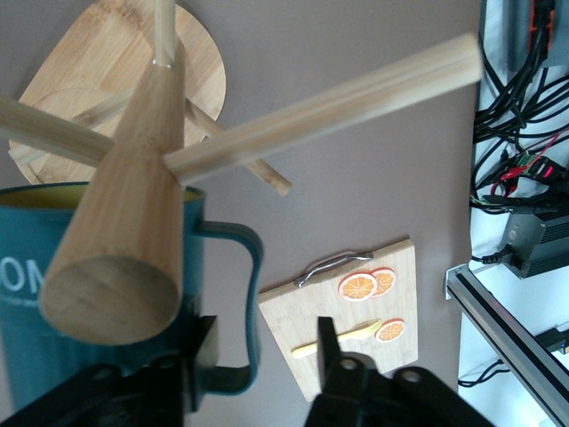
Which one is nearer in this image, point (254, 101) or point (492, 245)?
point (254, 101)

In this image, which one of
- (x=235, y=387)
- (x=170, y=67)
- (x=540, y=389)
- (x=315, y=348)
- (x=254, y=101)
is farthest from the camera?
(x=315, y=348)

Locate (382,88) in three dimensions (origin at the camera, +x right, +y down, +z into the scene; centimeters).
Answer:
(2.2, -3.0, 7.9)

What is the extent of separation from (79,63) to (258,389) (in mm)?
583

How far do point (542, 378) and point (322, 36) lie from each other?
0.477 metres

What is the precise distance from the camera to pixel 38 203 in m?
0.137

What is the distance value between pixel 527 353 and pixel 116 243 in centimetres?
54.7

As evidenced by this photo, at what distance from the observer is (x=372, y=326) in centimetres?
57.0

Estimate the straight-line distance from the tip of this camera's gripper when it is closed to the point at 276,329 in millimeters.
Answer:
374

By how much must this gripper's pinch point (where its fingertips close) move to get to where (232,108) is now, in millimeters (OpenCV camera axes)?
(-43, -168, 172)

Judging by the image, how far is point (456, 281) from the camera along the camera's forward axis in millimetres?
557

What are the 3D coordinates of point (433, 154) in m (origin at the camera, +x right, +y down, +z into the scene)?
(0.181, -0.078, 0.425)

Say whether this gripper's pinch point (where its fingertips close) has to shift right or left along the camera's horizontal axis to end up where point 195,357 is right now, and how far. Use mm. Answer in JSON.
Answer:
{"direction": "left", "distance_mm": 24}

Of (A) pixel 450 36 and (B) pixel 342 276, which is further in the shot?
(B) pixel 342 276

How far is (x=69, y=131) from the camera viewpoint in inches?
3.65

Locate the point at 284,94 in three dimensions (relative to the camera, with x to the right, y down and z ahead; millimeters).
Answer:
(-3, -121, 340)

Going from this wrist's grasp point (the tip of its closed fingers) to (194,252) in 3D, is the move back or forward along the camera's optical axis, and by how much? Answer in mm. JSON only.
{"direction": "back", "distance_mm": 34}

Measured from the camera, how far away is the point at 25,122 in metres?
0.083

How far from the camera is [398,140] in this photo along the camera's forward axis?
402mm

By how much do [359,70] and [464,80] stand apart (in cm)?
29.5

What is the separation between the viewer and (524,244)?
1.733 feet

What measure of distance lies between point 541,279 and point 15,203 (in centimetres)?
82.5

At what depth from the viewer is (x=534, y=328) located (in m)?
0.792

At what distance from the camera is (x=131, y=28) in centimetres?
27.2

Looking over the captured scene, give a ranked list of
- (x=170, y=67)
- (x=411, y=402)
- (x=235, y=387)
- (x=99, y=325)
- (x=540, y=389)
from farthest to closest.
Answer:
(x=540, y=389)
(x=170, y=67)
(x=235, y=387)
(x=411, y=402)
(x=99, y=325)

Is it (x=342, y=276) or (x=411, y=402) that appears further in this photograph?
(x=342, y=276)

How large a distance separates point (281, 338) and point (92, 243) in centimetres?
50.9
